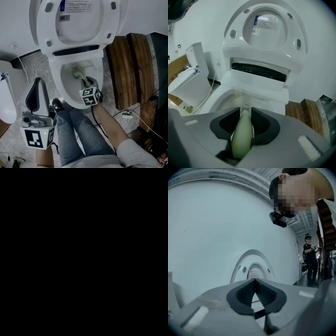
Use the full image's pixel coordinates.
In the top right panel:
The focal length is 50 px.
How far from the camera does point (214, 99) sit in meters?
0.198

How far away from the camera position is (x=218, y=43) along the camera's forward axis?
33.8 centimetres

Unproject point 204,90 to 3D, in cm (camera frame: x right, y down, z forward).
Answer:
(-63.5, 9.2, 49.0)

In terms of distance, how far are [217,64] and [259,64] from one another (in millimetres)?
541

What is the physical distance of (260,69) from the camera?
23.1 centimetres

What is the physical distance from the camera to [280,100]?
8.93 inches

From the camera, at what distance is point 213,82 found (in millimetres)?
752

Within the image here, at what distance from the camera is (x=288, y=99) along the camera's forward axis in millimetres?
226

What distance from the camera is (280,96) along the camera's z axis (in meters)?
0.235

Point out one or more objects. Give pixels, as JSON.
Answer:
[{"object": "lid label", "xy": [266, 23]}]

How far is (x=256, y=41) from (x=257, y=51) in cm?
11.3

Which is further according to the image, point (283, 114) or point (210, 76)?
point (210, 76)

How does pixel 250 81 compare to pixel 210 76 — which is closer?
pixel 250 81

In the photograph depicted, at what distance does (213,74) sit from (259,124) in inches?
34.24

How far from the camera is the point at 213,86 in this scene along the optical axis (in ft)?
2.284

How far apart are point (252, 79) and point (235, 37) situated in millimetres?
217

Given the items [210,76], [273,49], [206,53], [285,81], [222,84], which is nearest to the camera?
[273,49]

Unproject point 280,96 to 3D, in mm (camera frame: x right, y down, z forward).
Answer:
(149, 61, 235)
